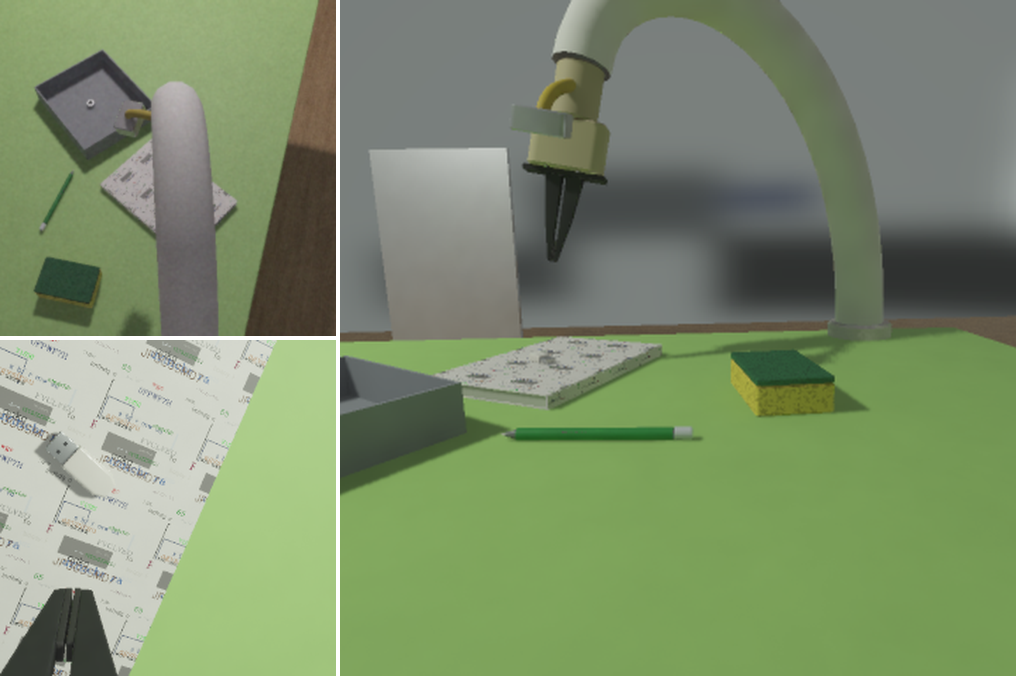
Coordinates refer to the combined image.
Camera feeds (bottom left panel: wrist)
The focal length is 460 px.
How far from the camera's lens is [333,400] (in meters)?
0.283

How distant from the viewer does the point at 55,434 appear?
0.742 ft

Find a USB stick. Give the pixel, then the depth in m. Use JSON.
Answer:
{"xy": [81, 466], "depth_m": 0.225}

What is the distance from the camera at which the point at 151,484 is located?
0.248 meters

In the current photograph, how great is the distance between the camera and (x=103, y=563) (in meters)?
0.251

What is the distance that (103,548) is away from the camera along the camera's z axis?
24.9 cm

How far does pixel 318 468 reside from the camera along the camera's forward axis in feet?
0.956
